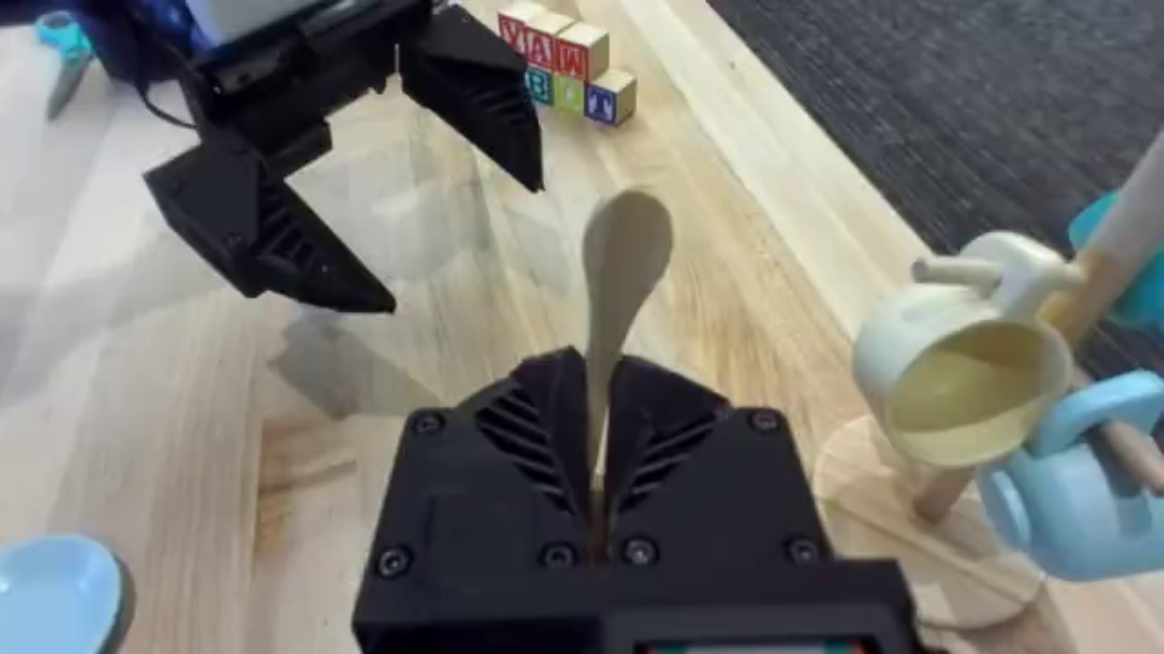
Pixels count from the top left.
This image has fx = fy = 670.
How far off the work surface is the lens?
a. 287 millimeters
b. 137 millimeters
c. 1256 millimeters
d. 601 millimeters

a

